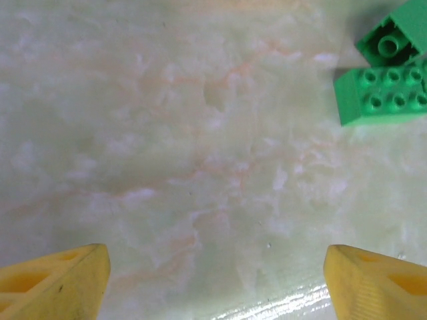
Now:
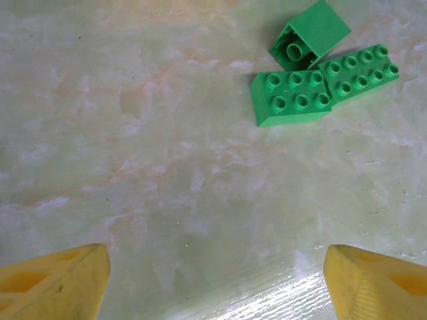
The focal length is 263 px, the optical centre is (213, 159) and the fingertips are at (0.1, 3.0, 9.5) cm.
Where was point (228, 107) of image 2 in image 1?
[312, 103]
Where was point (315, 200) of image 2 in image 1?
[400, 207]
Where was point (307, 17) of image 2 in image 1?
[415, 7]
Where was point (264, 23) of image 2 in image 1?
[350, 13]
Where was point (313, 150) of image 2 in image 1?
[399, 154]
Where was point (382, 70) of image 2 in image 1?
out of view
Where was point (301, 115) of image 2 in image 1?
[395, 115]
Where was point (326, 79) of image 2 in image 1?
[423, 78]
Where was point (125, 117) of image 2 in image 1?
[208, 109]
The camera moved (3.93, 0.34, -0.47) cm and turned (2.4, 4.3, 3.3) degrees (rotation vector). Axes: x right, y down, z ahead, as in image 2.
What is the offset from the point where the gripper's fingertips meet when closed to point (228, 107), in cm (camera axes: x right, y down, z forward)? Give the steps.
Match in image 1: (312, 103)
Lens distortion: small
Corrected for the turn = (312, 103) rotated by (-2.4, -4.3, -3.3) degrees = (286, 111)
Shift in x = 286 - 228 = 58 px
Pixels from centre = 286 - 213 = 73 px
Depth = (focal length * move right - pixels from centre * move ahead) / shift = (263 * 3.93 - 73 * (-0.47)) / 58 = (1033.59 - (-34.31)) / 58 = 1067.9 / 58 = 18.4 cm
Right of the camera = (x - centre x) * depth / focal length = (228 - 213) * 18.4 / 263 = 1.0 cm
Down from the camera = (y - centre y) * depth / focal length = (107 - 159) * 18.4 / 263 = -3.6 cm
Offset = (right, down, depth) - fingertips = (1.0, -3.6, 18.4) - (0.1, 3.0, 9.5) = (0.9, -6.6, 8.9) cm
Between the fingers? no
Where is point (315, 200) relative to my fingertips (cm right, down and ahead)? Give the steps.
Match in image 1: (400, 207)
Lens distortion: small
Corrected for the turn = (400, 207) rotated by (-2.4, -4.3, -3.3) degrees = (376, 206)
Shift in x = 376 - 315 = 61 px
Pixels from centre = 376 - 213 = 163 px
Depth = (focal length * move right - pixels from centre * move ahead) / shift = (263 * 3.93 - 163 * (-0.47)) / 61 = (1033.59 - (-76.61)) / 61 = 1110.2 / 61 = 18.2 cm
Right of the camera = (x - centre x) * depth / focal length = (315 - 213) * 18.2 / 263 = 7.1 cm
Down from the camera = (y - centre y) * depth / focal length = (200 - 159) * 18.2 / 263 = 2.8 cm
Offset = (right, down, depth) - fingertips = (7.1, 2.8, 18.2) - (0.1, 3.0, 9.5) = (7.0, -0.2, 8.7) cm
Between the fingers? no
